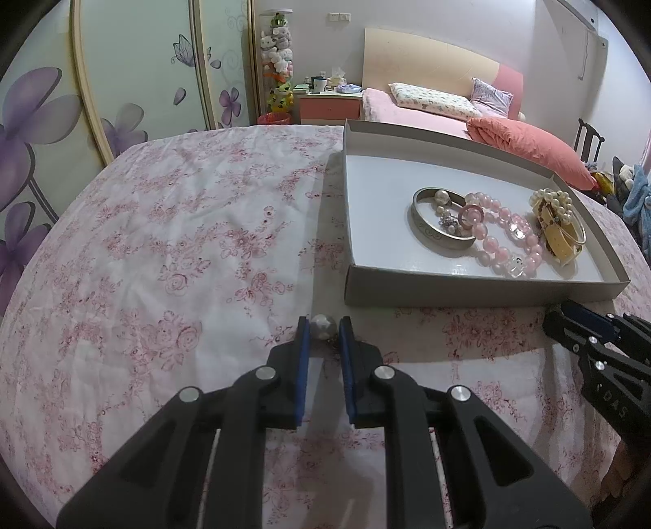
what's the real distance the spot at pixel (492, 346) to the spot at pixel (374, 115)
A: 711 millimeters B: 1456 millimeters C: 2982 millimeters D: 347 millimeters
B: 1456 millimeters
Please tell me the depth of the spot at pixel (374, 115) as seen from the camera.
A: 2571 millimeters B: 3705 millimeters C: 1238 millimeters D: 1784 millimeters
C: 1238 millimeters
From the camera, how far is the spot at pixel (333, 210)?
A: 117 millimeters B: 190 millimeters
B: 190 millimeters
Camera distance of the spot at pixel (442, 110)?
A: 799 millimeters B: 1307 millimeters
B: 1307 millimeters
